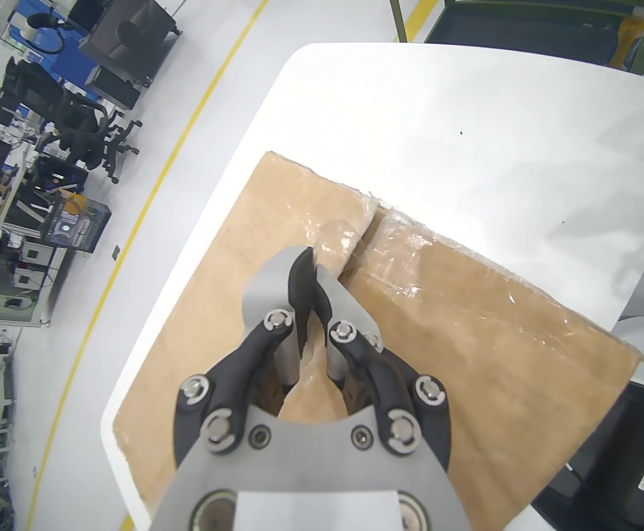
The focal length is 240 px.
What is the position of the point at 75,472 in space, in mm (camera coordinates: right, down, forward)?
(-1938, 1660, 1714)

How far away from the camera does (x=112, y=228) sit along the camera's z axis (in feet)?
7.266

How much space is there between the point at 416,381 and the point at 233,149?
5.918 feet

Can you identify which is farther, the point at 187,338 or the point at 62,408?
the point at 62,408

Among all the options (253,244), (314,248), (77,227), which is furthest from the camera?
(77,227)

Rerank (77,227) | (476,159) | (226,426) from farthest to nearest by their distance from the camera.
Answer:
(77,227), (476,159), (226,426)

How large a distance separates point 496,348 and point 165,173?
240.2 centimetres

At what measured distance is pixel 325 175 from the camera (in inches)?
14.45

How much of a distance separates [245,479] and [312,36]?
6.829 feet

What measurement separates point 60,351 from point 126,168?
1.988 metres

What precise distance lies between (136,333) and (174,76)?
8.409 ft

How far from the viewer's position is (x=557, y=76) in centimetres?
24.1

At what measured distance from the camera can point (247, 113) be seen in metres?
1.589

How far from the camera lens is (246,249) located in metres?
0.181

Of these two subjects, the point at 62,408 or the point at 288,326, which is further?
the point at 62,408

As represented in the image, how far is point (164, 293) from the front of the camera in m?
0.506

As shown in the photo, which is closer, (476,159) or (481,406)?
(481,406)

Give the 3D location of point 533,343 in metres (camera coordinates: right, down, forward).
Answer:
(0.088, 0.030, 0.091)

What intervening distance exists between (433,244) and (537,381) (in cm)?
7.0

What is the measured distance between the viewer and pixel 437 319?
108 mm

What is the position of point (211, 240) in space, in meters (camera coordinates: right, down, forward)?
(-0.198, -0.056, 0.464)

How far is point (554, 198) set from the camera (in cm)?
22.7

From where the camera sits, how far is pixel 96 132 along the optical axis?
2151 millimetres
